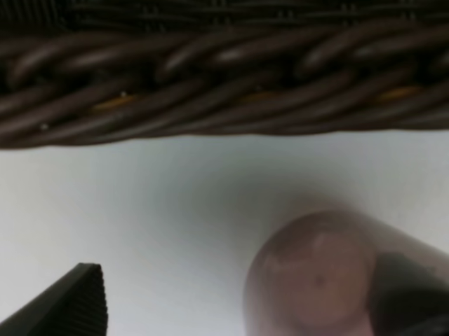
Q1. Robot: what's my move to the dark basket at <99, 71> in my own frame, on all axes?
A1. Left: 0.9 inches, then up: 2.6 inches, then back: 1.5 inches

